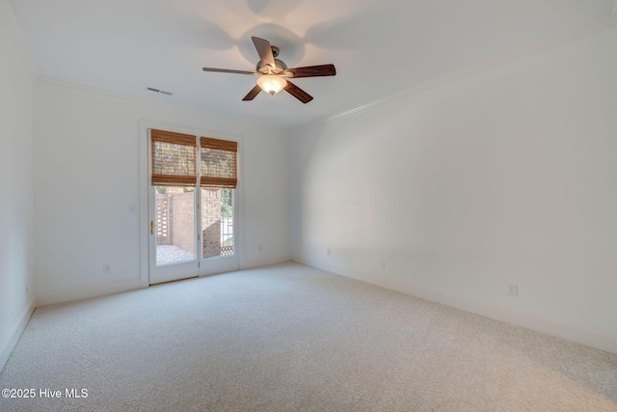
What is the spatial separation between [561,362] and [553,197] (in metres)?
1.39

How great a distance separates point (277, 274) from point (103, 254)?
2.49m

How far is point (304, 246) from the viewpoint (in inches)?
210

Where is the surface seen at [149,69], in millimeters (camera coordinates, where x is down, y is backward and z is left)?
(-1509, -2988, 1760)

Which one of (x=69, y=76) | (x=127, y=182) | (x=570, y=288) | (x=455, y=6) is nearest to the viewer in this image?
(x=455, y=6)

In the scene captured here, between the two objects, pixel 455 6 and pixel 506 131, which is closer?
pixel 455 6

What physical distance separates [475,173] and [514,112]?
679 mm

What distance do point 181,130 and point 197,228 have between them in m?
1.59

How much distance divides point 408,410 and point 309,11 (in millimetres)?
2855

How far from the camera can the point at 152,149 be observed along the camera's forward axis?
4016mm

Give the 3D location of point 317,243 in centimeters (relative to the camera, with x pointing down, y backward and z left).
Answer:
(70, -504, -17)

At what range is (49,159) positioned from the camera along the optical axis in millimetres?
3289

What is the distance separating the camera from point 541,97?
2.56 m

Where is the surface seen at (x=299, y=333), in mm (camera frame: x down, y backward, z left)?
(1229, -2600, 88)

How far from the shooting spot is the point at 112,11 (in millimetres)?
2068

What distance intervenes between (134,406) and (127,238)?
107 inches

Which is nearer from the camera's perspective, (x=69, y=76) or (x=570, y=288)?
(x=570, y=288)

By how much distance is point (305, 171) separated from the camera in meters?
5.26

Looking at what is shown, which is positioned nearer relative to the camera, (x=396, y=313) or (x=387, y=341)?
(x=387, y=341)

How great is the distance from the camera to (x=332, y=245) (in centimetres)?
475

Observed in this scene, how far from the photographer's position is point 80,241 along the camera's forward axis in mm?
3473

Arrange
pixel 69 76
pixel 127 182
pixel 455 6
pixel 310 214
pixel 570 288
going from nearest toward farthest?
1. pixel 455 6
2. pixel 570 288
3. pixel 69 76
4. pixel 127 182
5. pixel 310 214

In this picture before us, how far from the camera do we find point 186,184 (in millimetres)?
4316
